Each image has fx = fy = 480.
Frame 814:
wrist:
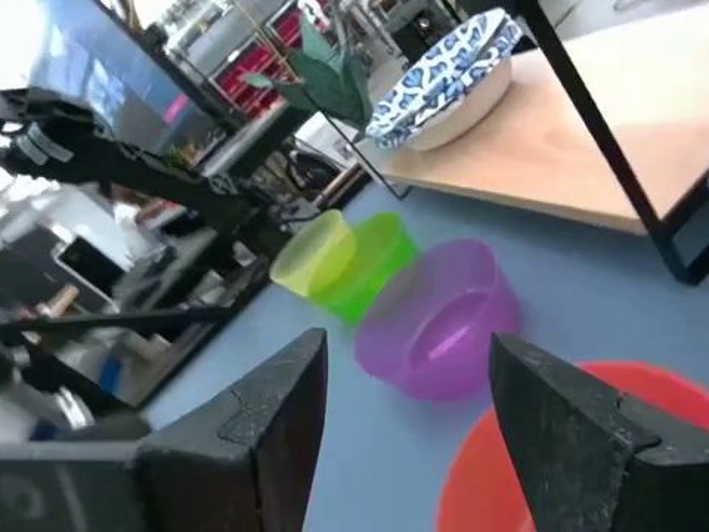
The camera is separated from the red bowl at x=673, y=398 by 0.17 m.
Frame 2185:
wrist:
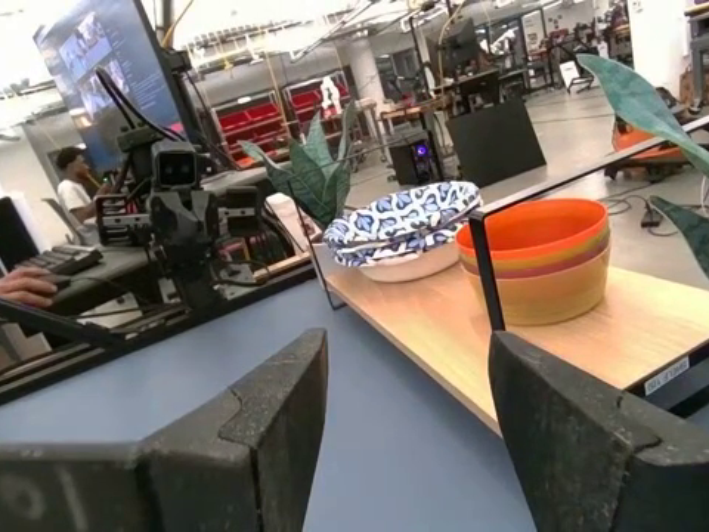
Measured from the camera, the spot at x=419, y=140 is 4.29 m away.
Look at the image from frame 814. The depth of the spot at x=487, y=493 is 0.20 m.
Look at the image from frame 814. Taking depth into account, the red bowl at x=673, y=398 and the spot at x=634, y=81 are 0.24 m apart.
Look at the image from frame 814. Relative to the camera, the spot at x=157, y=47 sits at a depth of 0.98 m.
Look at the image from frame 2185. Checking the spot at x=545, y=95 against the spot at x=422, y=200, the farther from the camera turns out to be the spot at x=545, y=95.
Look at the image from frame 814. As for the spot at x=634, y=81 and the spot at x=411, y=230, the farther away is the spot at x=411, y=230.
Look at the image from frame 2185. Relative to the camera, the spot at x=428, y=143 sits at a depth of 4.25 m.
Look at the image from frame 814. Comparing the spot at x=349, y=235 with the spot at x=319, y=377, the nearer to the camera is the spot at x=319, y=377.
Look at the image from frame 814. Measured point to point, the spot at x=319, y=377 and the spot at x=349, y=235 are 0.42 m apart.
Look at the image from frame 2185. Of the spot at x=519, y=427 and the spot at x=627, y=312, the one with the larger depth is the spot at x=627, y=312.
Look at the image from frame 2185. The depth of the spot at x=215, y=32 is 3.96 m.
